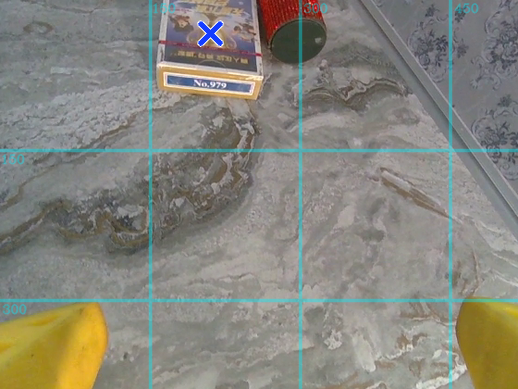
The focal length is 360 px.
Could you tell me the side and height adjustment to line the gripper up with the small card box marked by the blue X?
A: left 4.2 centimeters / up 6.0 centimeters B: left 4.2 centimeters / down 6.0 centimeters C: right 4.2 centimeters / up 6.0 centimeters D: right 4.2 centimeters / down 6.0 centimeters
A: left 4.2 centimeters / up 6.0 centimeters
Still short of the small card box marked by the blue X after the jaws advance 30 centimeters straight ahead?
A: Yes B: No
B: No
